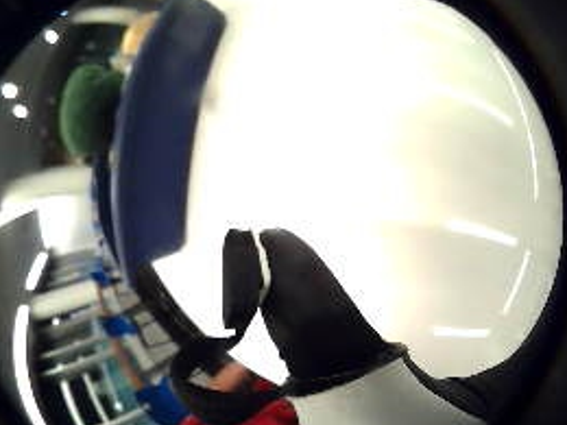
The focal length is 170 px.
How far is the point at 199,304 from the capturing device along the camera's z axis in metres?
0.239

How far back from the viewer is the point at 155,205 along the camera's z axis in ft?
0.531

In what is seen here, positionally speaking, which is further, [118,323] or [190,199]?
[118,323]

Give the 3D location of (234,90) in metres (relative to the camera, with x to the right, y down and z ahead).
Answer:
(-0.048, -0.140, 0.158)

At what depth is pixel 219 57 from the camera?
16.0 centimetres

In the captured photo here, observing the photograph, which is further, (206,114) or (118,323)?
(118,323)

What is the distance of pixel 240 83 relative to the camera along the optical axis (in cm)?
15.4

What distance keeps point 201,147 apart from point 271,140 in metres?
0.100

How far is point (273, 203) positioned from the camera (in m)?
0.157

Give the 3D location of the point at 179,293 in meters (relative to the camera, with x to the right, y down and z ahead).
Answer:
(-0.192, 0.163, 0.267)

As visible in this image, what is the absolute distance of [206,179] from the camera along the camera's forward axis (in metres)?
0.191

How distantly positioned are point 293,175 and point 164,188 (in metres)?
0.150

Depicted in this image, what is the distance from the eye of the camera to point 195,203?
0.671 ft

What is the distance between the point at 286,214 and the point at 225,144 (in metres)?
0.103

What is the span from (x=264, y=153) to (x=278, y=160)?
0.015m

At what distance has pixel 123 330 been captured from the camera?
92.8 cm

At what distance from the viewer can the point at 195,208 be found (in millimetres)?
206

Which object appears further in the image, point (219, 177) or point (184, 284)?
point (184, 284)

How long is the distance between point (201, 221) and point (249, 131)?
0.129 meters

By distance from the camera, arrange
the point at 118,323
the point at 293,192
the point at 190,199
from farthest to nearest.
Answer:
the point at 118,323, the point at 190,199, the point at 293,192

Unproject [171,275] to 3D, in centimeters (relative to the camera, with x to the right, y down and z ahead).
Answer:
(-21.3, 12.9, 27.0)

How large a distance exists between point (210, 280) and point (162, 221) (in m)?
0.107

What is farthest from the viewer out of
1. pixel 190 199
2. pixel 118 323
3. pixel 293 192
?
pixel 118 323
